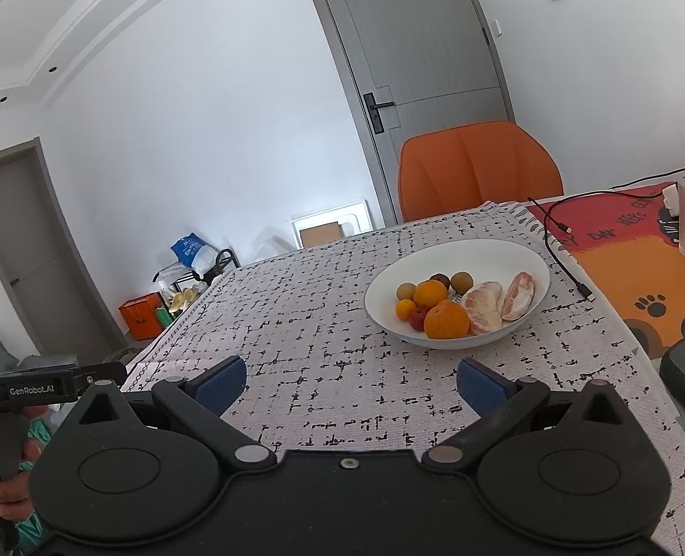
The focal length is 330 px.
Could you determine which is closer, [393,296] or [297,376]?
[297,376]

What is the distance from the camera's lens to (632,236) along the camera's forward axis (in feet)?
1.150

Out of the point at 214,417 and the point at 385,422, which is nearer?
the point at 214,417

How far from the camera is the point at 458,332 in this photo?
10.94 inches

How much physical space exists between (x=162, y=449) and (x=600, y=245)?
20.35 inches

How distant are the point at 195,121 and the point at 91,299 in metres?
1.715

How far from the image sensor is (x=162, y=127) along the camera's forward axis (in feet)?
5.740

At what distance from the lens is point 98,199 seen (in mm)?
1997

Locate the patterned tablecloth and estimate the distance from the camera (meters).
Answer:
(322, 315), 0.433 meters

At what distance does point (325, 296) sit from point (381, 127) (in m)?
1.462

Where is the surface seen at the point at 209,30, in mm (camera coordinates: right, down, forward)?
(-807, -1490, 1444)

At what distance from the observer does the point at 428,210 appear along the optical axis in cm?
81.0

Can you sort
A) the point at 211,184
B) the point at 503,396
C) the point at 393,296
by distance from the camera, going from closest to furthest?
the point at 503,396, the point at 393,296, the point at 211,184

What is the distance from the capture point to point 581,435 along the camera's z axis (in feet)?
0.166

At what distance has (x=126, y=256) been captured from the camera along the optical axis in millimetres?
2204

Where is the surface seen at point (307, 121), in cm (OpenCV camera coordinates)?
(-19.8, -87.2, 168.1)

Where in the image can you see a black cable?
(583, 289)

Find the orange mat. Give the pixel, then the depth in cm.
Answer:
[626,271], 29.5 cm

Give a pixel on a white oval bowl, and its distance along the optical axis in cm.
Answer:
[528,263], 32.8 cm

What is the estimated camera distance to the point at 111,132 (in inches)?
69.48

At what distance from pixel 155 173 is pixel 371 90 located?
1492 mm
